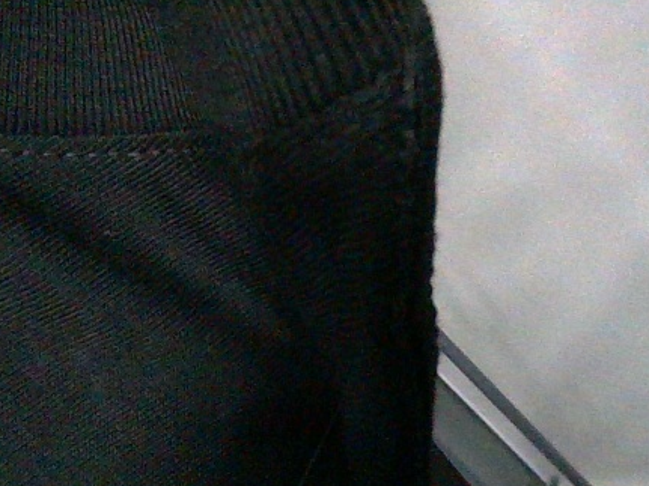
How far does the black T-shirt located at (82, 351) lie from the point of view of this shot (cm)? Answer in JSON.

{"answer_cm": 8.8}

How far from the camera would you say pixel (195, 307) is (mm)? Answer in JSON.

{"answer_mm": 89}

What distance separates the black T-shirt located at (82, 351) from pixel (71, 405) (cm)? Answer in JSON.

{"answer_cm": 0.9}

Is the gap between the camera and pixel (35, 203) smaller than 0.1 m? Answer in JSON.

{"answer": true}

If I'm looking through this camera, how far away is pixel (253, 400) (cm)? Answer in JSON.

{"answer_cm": 9.0}

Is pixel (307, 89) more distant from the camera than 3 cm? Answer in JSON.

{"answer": true}

